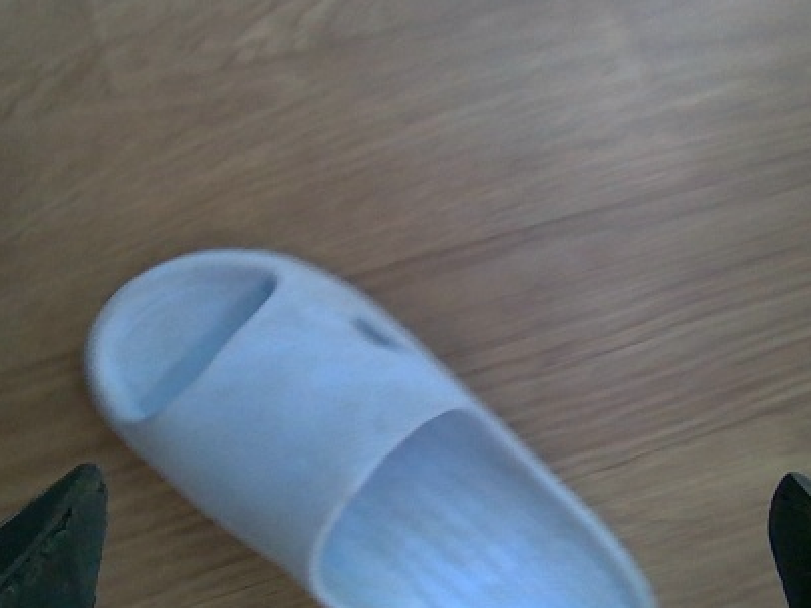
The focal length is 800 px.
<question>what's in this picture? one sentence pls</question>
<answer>A light-colored slide sandal lies on a brown wood-grain surface, with dark gripper tips showing at the lower left and right edges.</answer>
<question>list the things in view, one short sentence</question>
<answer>A slide sandal, a wood-grain surface and two dark gripper tips are in view.</answer>
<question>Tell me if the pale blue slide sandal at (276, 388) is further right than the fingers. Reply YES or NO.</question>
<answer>NO</answer>
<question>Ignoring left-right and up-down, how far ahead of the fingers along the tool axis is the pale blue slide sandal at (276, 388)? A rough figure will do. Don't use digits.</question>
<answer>Six inches</answer>
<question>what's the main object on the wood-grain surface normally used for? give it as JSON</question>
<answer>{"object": "slide sandal", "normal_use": "worn on the foot as casual footwear"}</answer>
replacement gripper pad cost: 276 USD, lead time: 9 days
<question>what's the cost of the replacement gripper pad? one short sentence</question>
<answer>The replacement gripper pad costs 276 USD.</answer>
